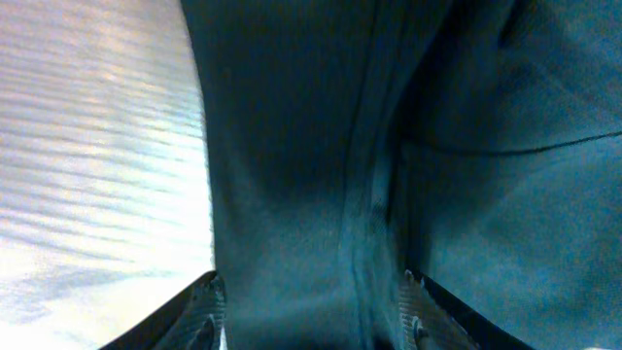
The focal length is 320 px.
Is the dark fabric at <418, 112> at a distance of less than 3.7 cm from the tips of the gripper fingers?
Answer: No.
